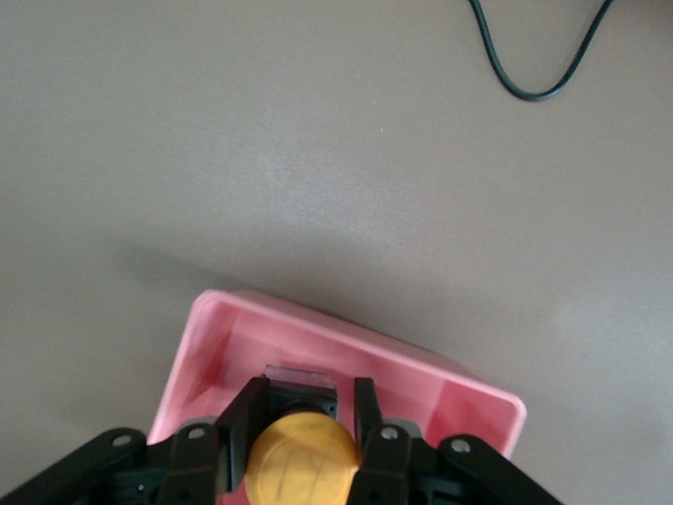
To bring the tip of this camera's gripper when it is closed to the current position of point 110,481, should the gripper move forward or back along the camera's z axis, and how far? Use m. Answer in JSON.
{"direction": "back", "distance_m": 0.066}

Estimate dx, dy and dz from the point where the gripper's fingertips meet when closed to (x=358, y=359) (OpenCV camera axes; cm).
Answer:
(2.2, 0.0, 6.9)

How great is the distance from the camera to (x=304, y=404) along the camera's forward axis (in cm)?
16.5

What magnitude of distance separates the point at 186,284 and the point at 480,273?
0.168m

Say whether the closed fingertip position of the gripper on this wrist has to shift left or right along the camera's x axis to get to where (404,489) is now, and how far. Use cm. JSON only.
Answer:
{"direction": "right", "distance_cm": 2.5}

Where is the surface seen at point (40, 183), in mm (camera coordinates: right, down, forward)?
(-164, -39, 222)

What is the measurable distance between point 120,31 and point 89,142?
63mm

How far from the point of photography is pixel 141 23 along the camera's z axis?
8.70 inches

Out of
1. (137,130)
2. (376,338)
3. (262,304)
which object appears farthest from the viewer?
(137,130)

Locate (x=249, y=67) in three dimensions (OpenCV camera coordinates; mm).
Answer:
(-50, -104, 225)

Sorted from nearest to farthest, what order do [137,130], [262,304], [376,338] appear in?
[262,304] → [376,338] → [137,130]

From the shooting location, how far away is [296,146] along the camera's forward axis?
228mm

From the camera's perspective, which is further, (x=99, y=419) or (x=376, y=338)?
(x=99, y=419)

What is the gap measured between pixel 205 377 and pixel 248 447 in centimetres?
8.3

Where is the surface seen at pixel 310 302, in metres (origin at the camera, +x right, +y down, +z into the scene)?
(-0.016, 0.028, 0.232)

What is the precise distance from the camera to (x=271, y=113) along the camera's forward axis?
0.744 feet

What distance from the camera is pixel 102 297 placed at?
0.742ft

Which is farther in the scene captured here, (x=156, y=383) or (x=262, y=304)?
(x=156, y=383)

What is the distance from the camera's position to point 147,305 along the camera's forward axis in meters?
0.228

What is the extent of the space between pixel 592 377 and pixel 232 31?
29.0cm

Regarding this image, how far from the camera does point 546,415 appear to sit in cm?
24.2

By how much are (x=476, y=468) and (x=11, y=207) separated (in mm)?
259

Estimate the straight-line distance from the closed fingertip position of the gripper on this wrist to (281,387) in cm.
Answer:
1.5

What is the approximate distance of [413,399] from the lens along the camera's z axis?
235 mm

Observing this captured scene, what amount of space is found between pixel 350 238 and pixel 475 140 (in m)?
0.091

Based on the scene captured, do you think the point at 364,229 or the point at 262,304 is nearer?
the point at 262,304

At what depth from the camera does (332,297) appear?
0.233 m
